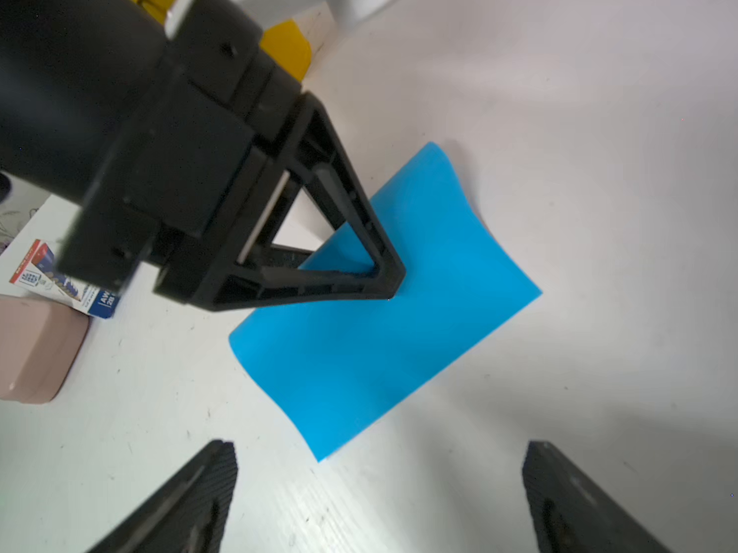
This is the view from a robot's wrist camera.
Between the spot at pixel column 619, row 159 and the spot at pixel column 282, row 432, the more distant from the lens is the spot at pixel column 282, row 432.
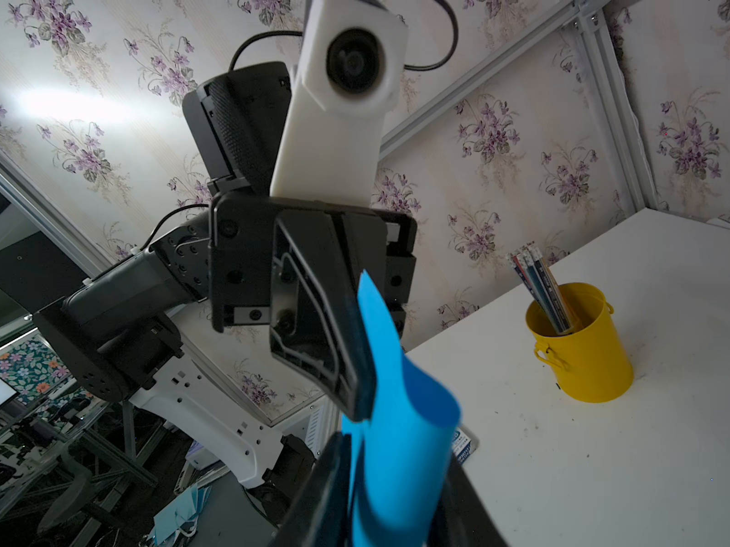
Between the spot at pixel column 421, row 108 and the spot at pixel column 701, row 525, the more distant from the lens is the spot at pixel column 421, row 108.
